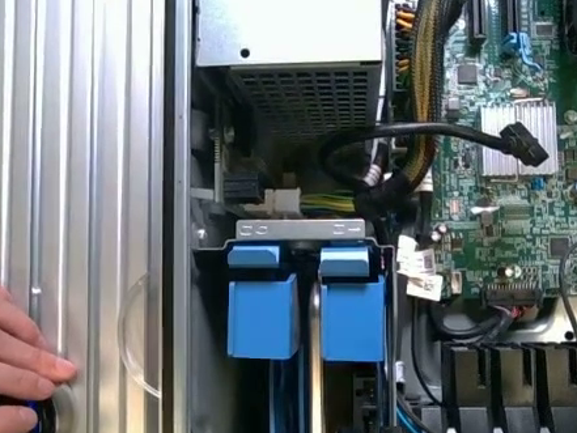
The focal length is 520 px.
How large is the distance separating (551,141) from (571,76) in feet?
0.160

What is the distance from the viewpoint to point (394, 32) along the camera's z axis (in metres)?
0.296

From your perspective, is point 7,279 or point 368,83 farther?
point 7,279

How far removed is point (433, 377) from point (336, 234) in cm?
17.3

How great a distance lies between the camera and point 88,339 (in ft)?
1.154

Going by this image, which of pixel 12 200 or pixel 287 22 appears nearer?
pixel 287 22

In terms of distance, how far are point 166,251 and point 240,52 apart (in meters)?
0.070

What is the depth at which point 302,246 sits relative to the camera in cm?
18.0

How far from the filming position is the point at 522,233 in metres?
0.297

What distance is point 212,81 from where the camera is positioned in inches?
7.44

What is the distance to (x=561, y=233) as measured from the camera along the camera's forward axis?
294 millimetres

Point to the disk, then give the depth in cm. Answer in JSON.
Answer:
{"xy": [349, 304], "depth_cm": 17.0}

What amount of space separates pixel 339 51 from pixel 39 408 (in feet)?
0.928

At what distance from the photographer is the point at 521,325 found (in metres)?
0.303

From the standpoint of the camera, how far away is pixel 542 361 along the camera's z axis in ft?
0.719

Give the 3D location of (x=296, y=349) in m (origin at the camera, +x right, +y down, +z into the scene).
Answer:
(0.003, 0.048, 0.181)

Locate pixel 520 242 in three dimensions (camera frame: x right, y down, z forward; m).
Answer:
(0.139, 0.015, 0.297)

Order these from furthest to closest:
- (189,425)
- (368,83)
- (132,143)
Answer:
1. (132,143)
2. (368,83)
3. (189,425)
